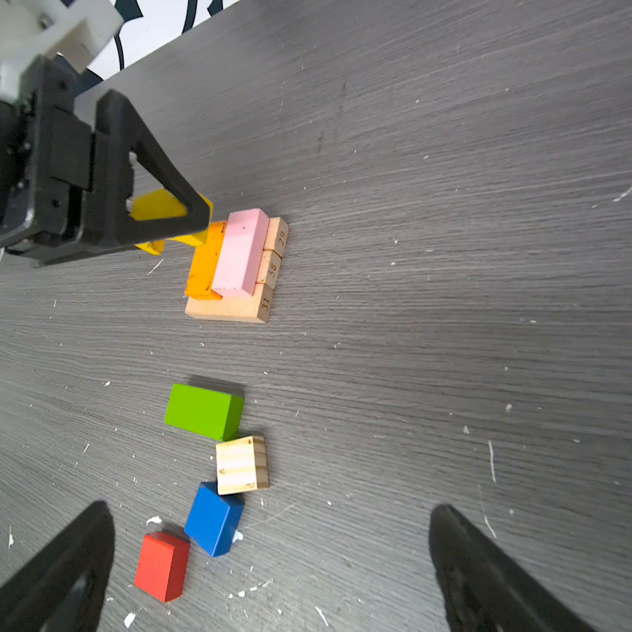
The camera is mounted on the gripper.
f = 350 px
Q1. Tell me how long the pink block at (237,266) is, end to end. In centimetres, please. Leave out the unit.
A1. 6.3

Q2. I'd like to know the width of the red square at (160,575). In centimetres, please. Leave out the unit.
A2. 3.3

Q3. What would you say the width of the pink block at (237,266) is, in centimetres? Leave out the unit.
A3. 3.2

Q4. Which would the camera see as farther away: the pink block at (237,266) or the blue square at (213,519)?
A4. pink block

